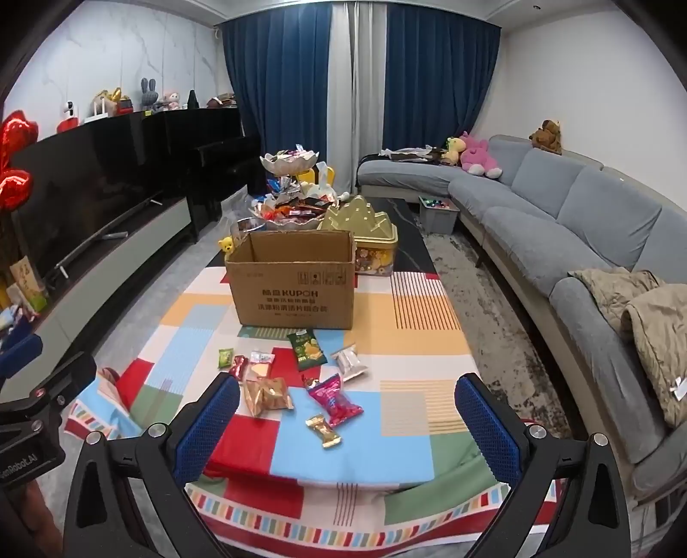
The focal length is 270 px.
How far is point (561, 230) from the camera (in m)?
1.068
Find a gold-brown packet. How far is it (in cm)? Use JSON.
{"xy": [318, 425], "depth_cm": 35.5}
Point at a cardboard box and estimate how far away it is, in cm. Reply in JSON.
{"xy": [294, 277], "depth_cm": 45.0}
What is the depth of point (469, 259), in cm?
159.4
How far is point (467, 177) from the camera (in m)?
1.892
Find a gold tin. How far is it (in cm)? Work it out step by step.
Pixel: (375, 233)
Edges: (340, 207), (393, 267)
Apparent size = sqrt((393 - 340)^2 + (267 - 207)^2) = 80 px
True size: about 20.0 cm
Depth = focal length * true size / apparent size = 270 * 20.0 / 80 = 67.5 cm
